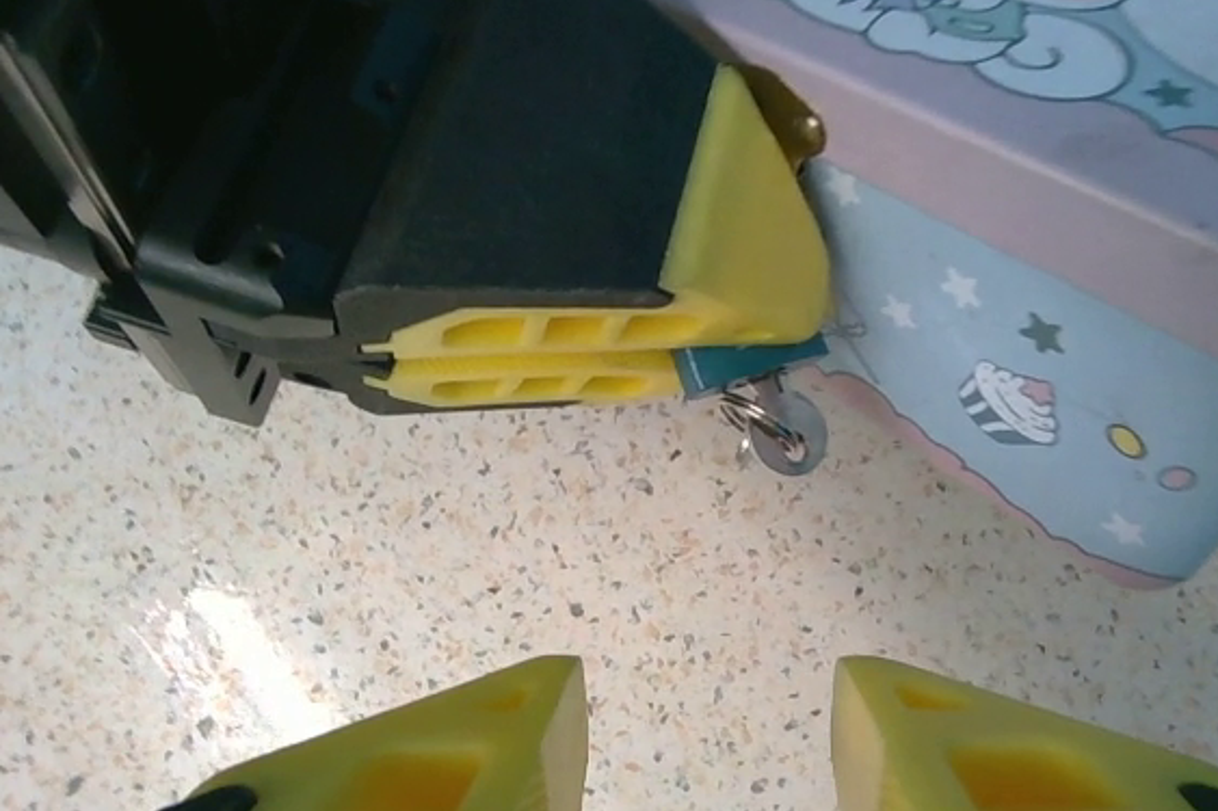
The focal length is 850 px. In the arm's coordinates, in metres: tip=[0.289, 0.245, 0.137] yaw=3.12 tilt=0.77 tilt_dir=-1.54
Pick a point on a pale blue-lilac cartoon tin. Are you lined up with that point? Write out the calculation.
Pale blue-lilac cartoon tin: pixel (1089, 72)
Where the gripper would land if it went straight down: (729, 670)
Error right in the image ≈ 0.050 m
Error up in the image ≈ 0.077 m
Image right, in the arm's axes = (cos(yaw), sin(yaw)) = (cos(3.12), sin(3.12)) = (-1.000, 0.022)
Image up, in the arm's axes = (-sin(yaw), cos(yaw)) = (-0.022, -1.000)
Move = error right * image right + error up * image up = 0.050 * (-1.000, 0.022) + 0.077 * (-0.022, -1.000) = (-0.052, -0.076) m
New position = tip + move = (0.289, 0.245) + (-0.052, -0.076) = (0.237, 0.169) m
Length of the move = sqrt((-0.052)^2 + (-0.076)^2) = 0.092 m
Lined up (within 0.02 m)? 0.092 >= 0.02, so no
